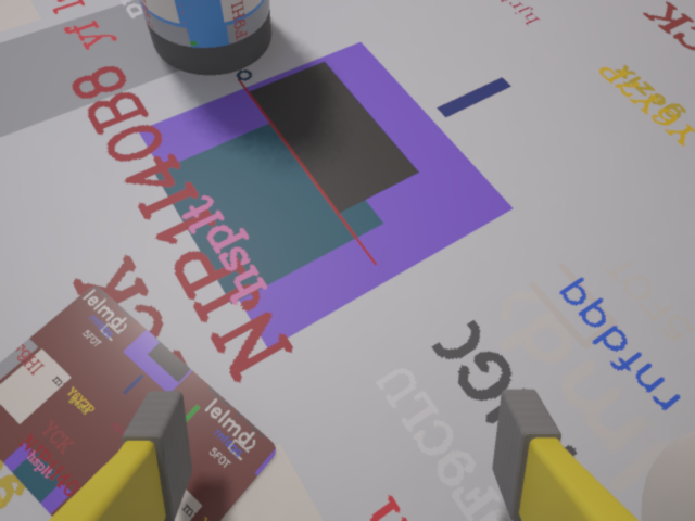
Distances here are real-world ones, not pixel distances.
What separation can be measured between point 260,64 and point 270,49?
11 millimetres

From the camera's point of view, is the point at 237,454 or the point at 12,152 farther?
the point at 12,152

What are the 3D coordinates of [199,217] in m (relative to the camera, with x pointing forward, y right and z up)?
(0.199, -0.056, 0.016)

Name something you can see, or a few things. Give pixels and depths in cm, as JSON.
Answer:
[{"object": "card", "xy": [97, 397], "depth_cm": 16.5}]

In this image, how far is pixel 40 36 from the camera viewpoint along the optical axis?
0.238 metres

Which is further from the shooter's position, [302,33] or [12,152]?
[302,33]

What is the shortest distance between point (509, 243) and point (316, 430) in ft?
0.329

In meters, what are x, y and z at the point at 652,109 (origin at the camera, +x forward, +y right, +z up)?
(0.240, 0.139, 0.069)

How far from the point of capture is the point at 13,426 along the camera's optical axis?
0.523 feet

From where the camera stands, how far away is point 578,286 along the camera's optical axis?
0.195 m

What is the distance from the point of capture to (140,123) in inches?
8.60

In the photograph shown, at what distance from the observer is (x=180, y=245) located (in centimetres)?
19.3

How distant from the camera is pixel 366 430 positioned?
16.6cm

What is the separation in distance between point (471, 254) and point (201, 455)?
11.6cm

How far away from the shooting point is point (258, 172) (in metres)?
0.210

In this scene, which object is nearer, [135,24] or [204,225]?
[204,225]

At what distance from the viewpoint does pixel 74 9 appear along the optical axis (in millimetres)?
248

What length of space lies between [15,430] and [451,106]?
202 mm
